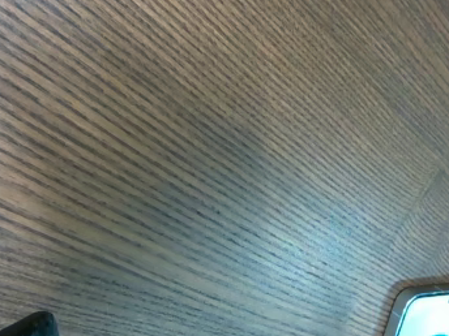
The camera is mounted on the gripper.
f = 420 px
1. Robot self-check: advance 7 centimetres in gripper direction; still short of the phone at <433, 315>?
Yes
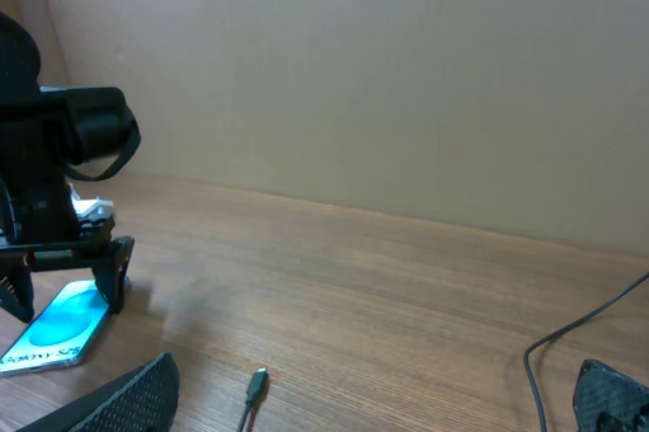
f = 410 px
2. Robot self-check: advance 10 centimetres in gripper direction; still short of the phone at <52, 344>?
Yes
